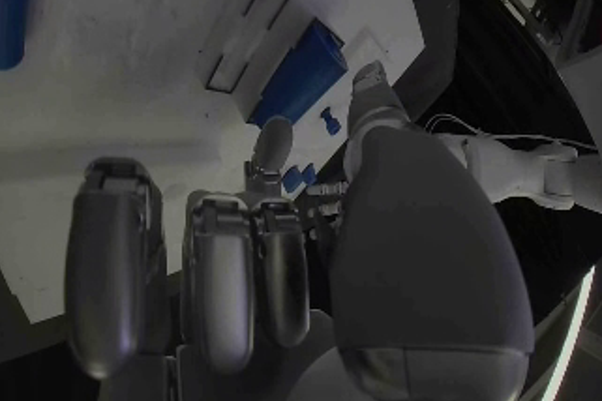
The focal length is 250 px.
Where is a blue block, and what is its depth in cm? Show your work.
Pixel: (302, 77)
Edge pixels: (278, 67), (318, 98)
Apparent size = sqrt((318 - 278)^2 + (98 - 67)^2) = 51 px
Real size: about 2.7 cm
Distance = focal length * real size / apparent size = 250 * 2.7 / 51 = 13.2 cm
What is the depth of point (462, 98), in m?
1.097
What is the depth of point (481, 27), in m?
1.005
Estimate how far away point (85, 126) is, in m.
0.098
